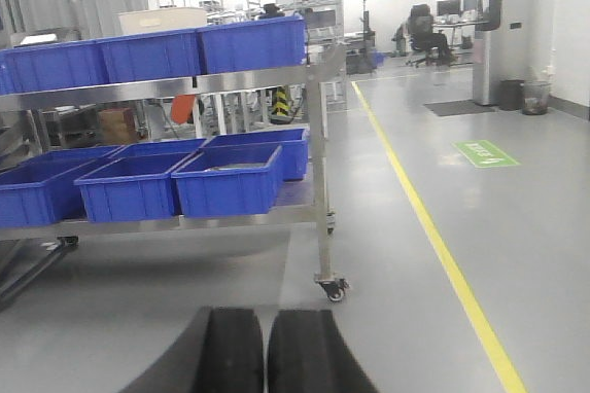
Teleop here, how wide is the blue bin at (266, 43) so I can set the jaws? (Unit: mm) About 149 millimetres.
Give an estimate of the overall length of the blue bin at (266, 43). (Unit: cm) About 34.0 centimetres.
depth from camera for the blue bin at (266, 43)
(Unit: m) About 1.685 metres.
